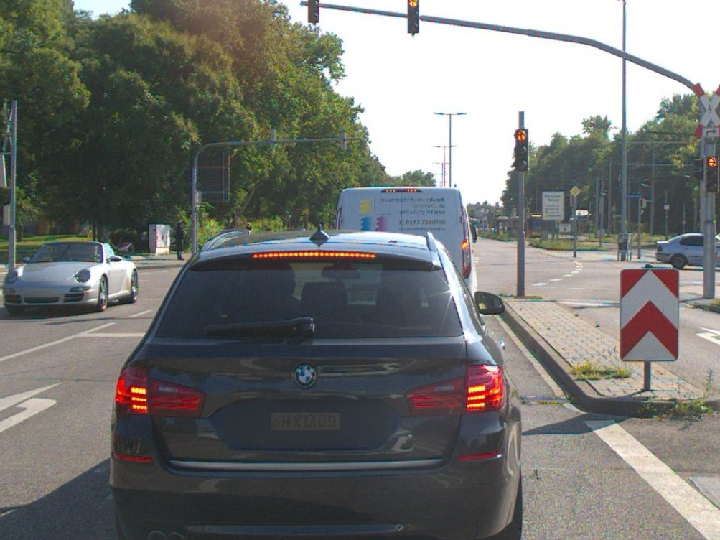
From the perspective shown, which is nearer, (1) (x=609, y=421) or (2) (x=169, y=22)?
(1) (x=609, y=421)

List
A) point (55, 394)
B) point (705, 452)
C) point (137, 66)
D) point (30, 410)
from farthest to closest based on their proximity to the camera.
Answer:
point (137, 66) > point (55, 394) > point (30, 410) > point (705, 452)

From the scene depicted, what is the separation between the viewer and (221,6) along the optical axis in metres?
63.6

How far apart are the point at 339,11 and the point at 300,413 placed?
2317 cm

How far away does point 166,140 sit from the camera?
5564 centimetres

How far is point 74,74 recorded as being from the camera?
2090 inches

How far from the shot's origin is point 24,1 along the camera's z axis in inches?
2086

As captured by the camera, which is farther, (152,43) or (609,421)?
(152,43)

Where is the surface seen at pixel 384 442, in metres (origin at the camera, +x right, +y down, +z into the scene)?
(0.10, 0.64, 4.54)

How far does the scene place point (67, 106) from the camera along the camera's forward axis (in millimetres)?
64242

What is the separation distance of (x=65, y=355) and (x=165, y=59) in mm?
45121

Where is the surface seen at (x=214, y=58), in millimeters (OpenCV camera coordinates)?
(-7555, -10471, 60389)

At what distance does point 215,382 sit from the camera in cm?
470

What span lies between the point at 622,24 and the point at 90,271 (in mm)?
38197

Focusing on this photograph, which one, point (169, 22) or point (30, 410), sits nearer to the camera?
point (30, 410)

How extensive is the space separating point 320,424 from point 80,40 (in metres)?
55.9

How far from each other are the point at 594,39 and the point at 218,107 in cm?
3476

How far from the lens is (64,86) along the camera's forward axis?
52.9 m

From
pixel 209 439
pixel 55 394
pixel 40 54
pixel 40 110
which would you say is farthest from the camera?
pixel 40 110

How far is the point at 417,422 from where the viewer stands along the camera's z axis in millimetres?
4326

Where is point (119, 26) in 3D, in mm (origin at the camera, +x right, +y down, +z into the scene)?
(-11983, -11617, 58372)

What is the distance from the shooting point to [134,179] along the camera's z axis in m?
58.6

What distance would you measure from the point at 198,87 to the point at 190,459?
54.4 meters
